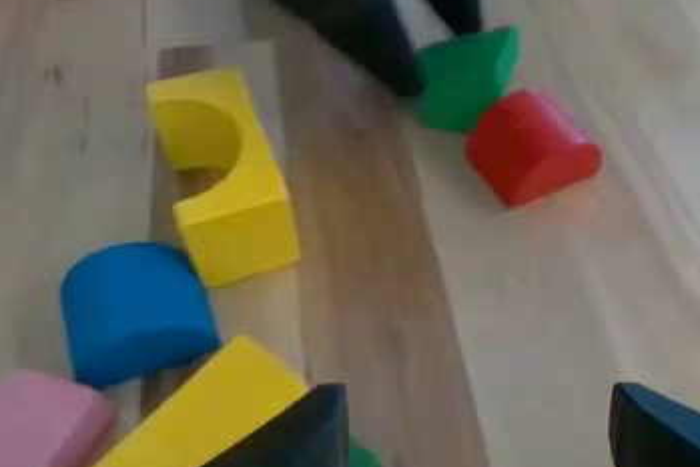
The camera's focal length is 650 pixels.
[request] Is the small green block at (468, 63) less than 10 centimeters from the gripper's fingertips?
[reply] no
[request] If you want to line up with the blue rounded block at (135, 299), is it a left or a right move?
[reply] left
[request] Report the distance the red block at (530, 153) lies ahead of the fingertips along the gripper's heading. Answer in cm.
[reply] around 11.6 centimeters
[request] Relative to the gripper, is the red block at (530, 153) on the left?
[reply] no
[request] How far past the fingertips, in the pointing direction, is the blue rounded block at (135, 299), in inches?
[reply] around 2.4 inches
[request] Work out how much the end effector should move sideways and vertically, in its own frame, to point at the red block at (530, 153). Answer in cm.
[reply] right 2.3 centimeters / up 2.6 centimeters
